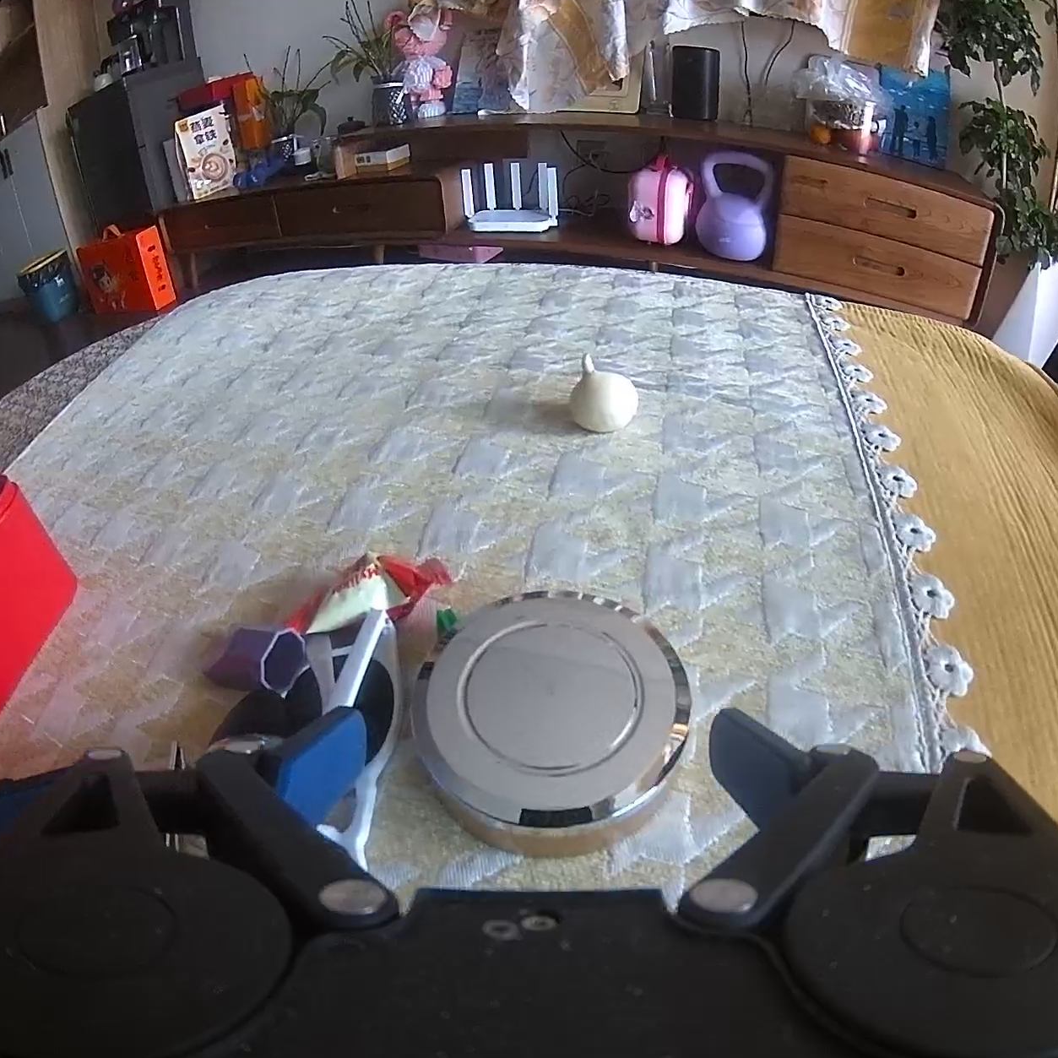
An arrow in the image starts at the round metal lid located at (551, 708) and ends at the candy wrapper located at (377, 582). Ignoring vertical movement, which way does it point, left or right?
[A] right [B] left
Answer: [B]
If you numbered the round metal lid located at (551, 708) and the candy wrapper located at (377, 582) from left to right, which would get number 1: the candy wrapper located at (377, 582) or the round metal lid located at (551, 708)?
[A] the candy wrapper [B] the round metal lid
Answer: [A]
